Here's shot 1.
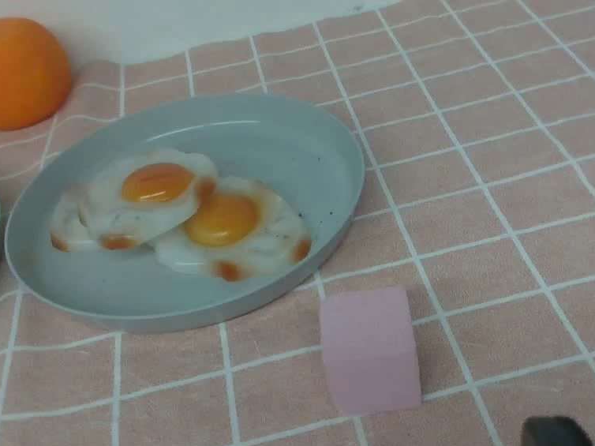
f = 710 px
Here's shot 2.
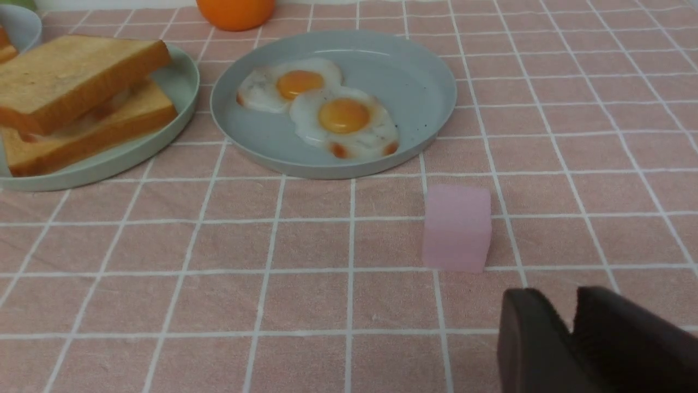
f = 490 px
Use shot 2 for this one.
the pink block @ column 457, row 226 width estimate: 0.036 metres
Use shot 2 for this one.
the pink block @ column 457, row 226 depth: 0.262 metres
